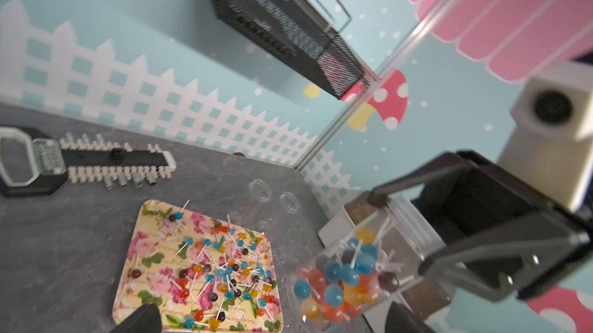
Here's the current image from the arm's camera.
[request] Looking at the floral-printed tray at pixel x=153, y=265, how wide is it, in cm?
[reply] Approximately 21.0 centimeters
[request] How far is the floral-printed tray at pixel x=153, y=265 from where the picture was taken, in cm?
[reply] Approximately 38.9 centimeters
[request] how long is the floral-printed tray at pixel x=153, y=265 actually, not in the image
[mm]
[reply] Approximately 296 millimeters
